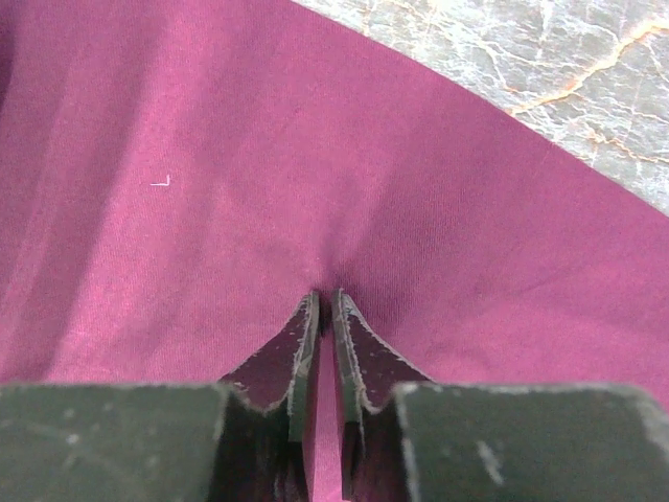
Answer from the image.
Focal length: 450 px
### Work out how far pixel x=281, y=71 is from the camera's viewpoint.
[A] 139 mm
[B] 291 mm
[A]

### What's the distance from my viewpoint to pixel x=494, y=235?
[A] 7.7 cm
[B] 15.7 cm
[B]

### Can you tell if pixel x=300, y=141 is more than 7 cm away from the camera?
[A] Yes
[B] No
[A]

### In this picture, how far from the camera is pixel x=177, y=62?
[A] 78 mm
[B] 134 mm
[B]

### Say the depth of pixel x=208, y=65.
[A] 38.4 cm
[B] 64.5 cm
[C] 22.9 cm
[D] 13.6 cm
[D]

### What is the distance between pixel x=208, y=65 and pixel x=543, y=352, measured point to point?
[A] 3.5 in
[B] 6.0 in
[B]

